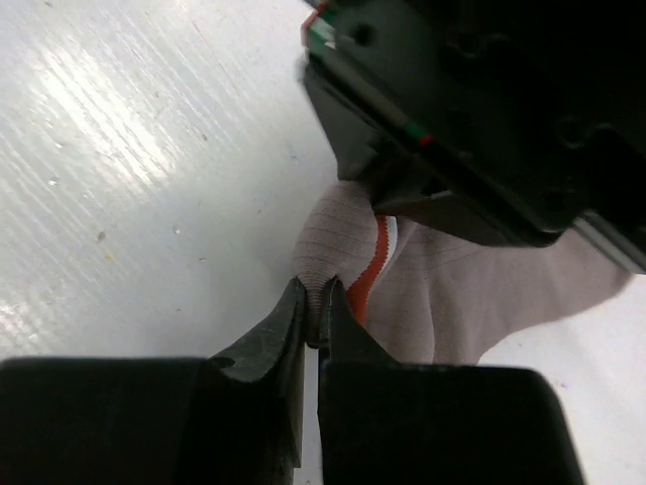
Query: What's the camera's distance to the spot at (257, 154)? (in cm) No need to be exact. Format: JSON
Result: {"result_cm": 16}
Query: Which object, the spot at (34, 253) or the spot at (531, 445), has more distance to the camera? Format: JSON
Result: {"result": "spot at (34, 253)"}
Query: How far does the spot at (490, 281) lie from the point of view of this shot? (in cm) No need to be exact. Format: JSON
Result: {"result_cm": 19}
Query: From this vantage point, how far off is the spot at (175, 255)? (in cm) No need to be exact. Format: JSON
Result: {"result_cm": 14}
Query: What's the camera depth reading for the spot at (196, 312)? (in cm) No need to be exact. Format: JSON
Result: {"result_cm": 14}
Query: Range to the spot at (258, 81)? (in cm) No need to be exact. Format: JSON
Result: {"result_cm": 16}
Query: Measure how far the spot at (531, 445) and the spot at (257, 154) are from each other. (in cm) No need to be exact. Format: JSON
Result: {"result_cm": 14}
